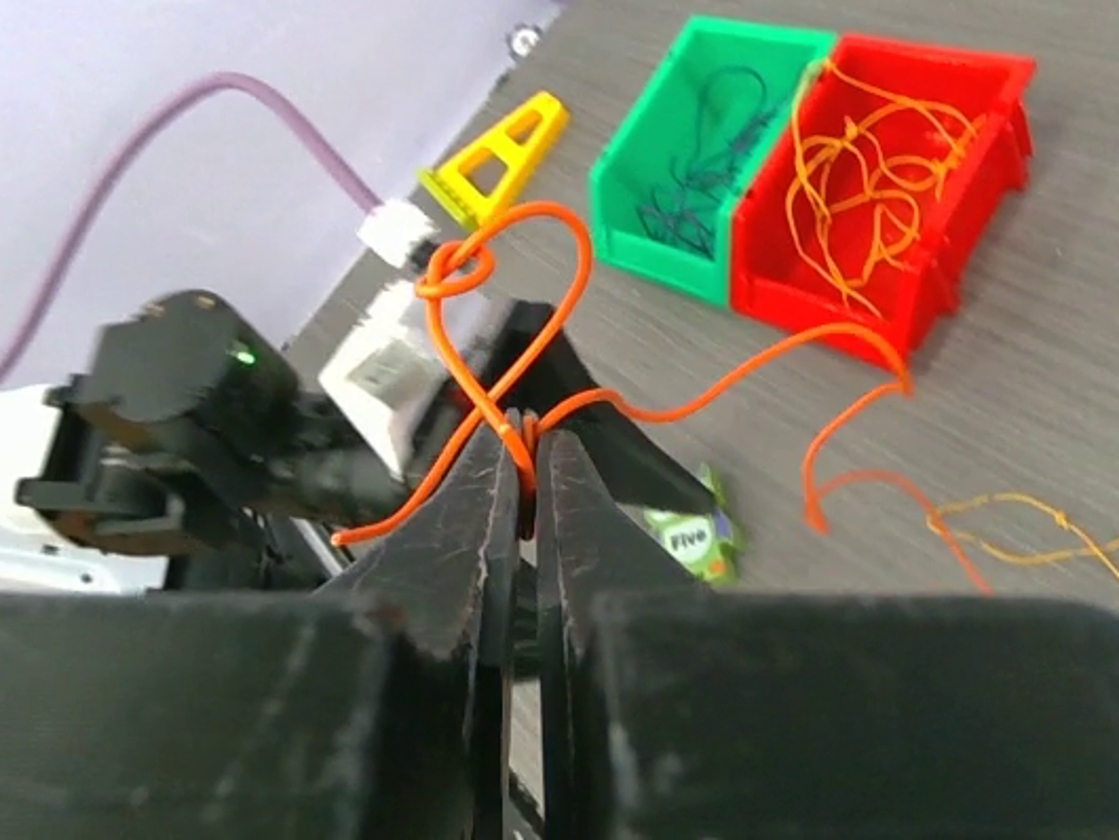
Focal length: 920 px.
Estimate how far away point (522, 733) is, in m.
0.121
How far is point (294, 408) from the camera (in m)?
0.373
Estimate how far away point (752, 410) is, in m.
0.575
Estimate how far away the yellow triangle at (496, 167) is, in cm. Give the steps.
Actual span ≈ 13.5 cm
Opposite edges: (441, 206), (570, 117)
Span in the image = √((570 - 441)² + (206 - 117)²) = 157 px
Depth = focal length · actual span / span in the image = 920 · 13.5 / 157 = 79.1 cm
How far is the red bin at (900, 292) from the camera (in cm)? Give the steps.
Actual span ≈ 18.1 cm
Opposite edges: (807, 328), (961, 48)
Span in the image = √((961 - 807)² + (328 - 48)²) = 320 px
Depth = focal length · actual span / span in the image = 920 · 18.1 / 320 = 52.0 cm
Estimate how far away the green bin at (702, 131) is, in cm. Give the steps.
Actual span ≈ 18.2 cm
Opposite edges: (645, 274), (747, 24)
Span in the image = √((747 - 645)² + (274 - 24)²) = 270 px
Depth = focal length · actual span / span in the image = 920 · 18.2 / 270 = 62.0 cm
